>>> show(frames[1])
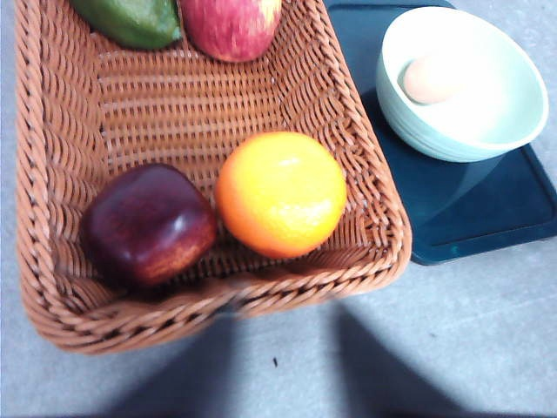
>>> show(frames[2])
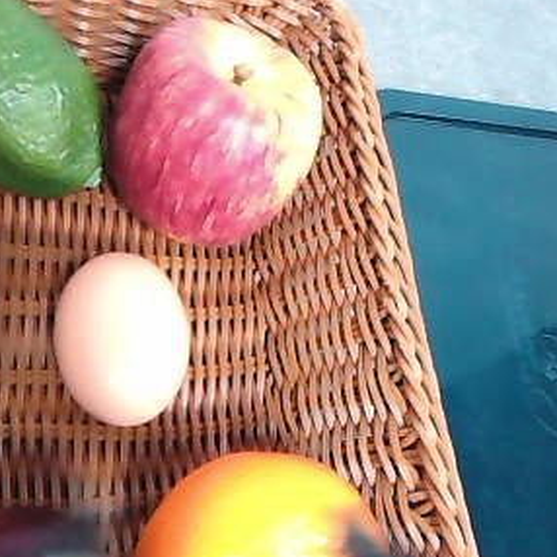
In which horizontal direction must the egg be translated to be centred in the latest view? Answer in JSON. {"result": "right"}
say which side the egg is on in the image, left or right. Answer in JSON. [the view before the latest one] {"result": "right"}
